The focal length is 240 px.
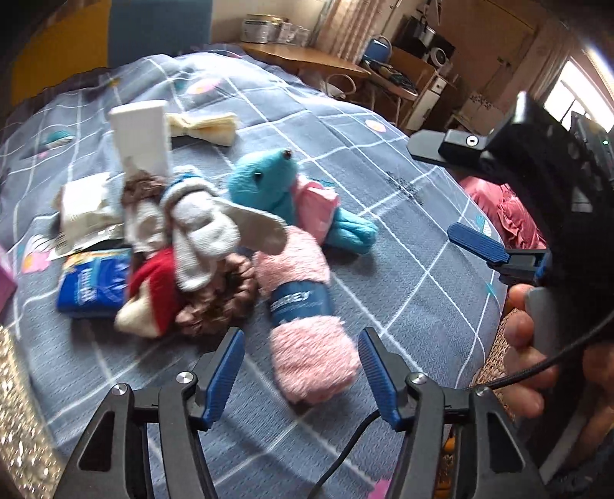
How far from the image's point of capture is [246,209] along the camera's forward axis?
0.142 meters

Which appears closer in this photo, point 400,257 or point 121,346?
point 121,346

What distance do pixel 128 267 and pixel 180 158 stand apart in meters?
0.160

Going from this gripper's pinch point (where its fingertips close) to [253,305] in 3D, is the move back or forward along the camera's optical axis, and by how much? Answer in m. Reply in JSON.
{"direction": "forward", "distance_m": 0.039}

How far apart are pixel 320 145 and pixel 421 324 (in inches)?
10.38

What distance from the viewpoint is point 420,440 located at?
45mm

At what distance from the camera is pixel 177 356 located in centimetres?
13.9

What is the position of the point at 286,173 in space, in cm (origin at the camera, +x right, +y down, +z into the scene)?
(-1.2, -7.1, 16.8)

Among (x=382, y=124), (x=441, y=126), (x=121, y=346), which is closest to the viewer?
(x=121, y=346)

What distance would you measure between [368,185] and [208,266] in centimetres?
23.4

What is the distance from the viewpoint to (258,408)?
0.136 meters

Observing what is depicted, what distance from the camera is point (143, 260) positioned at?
0.139 meters

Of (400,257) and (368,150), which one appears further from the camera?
(368,150)

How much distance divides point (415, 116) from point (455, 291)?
2.008 meters

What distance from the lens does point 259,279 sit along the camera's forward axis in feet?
0.540

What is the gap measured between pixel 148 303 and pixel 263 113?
1.049 ft

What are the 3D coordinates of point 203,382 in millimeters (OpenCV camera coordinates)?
(-35, 41, 71)

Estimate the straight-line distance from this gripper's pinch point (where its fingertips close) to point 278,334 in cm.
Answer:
2.0

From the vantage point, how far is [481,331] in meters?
0.224

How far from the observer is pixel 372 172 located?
30.5 cm

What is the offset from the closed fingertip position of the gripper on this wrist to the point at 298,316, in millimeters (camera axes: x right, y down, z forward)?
(-2, -5, 13)

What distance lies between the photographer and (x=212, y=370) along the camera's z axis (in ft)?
0.257

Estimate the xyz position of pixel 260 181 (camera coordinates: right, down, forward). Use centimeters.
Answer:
(-3.2, -6.6, 16.9)

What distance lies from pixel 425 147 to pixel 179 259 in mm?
150

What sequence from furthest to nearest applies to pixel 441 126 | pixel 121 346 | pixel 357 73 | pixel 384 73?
pixel 441 126
pixel 384 73
pixel 357 73
pixel 121 346

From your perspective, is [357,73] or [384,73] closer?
[357,73]

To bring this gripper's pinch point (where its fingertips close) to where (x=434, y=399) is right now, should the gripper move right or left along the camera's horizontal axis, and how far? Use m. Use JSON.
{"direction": "right", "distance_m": 0.044}
